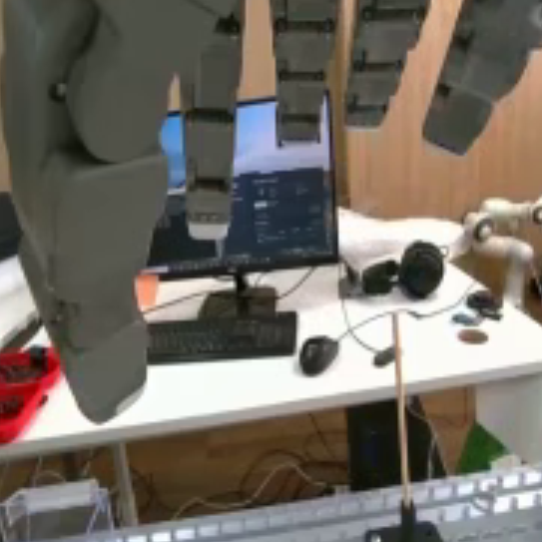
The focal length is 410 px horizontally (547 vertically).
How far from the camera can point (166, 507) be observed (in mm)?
1643

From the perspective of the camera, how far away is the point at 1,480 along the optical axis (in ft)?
5.791

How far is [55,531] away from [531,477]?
48.4 cm

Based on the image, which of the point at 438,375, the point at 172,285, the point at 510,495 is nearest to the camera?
the point at 510,495

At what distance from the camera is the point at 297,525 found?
0.409m

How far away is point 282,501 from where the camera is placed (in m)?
1.587

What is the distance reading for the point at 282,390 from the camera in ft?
2.442

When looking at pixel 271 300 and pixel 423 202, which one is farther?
pixel 423 202

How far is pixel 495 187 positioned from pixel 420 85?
0.760 m

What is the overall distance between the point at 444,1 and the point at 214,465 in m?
2.349

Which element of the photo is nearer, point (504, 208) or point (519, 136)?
point (504, 208)

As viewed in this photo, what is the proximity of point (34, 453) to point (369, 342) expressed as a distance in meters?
0.646

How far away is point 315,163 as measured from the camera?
3.314ft

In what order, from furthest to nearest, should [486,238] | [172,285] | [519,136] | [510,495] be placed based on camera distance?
[519,136]
[486,238]
[172,285]
[510,495]

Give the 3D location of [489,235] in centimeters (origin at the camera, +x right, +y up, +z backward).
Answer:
(128.7, 15.9, -237.7)

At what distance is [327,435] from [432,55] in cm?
181.5

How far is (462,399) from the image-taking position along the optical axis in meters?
1.995

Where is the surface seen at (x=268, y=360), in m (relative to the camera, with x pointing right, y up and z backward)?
(-0.006, -0.139, -0.844)

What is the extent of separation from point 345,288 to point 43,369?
0.739 metres

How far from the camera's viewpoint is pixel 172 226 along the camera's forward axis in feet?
3.488

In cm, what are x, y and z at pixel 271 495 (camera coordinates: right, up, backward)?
(0.1, -67.3, -162.2)

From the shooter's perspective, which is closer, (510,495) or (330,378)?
(510,495)

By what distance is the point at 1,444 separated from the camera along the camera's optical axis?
0.706 metres
